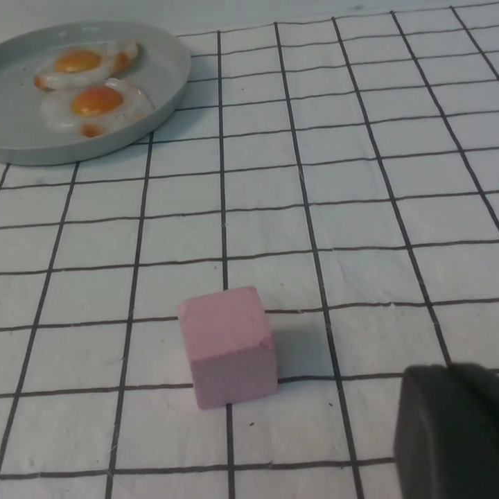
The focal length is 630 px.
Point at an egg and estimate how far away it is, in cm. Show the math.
Position in the image: (89, 111)
Edge pixels: (44, 120), (147, 97)
Size in the image = sqrt((147 - 44)**2 + (120 - 97)**2) = 106 px
Real size ~ 7.5 cm
Distance from the camera = focal length * real size / size in the image = 630 * 7.5 / 106 = 44.6 cm
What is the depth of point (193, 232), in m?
0.351
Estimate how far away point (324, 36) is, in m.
0.504
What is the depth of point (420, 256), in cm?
31.5
